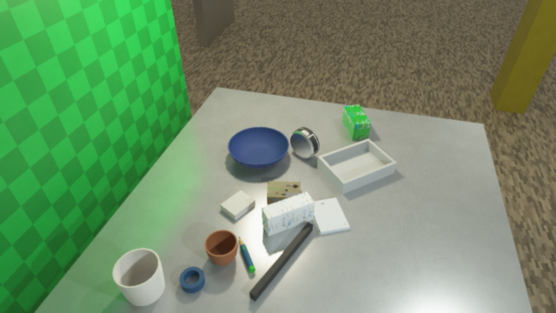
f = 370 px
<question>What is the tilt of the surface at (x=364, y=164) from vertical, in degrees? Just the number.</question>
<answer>90</answer>
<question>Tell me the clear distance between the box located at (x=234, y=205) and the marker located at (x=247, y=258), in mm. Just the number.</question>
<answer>53</answer>
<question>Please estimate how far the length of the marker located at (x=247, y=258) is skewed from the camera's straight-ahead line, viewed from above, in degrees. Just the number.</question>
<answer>22</answer>
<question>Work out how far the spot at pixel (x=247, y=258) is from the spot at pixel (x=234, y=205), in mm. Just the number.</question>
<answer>151</answer>
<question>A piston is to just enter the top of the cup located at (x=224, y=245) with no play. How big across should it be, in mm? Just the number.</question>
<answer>62</answer>
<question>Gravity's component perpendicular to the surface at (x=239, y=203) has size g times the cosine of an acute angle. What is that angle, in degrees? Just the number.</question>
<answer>0</answer>
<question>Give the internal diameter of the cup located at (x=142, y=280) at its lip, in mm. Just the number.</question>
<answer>79</answer>
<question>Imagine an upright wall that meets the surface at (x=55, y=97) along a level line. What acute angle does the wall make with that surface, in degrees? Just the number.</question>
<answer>0</answer>
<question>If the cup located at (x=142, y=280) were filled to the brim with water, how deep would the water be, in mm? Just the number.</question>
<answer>70</answer>
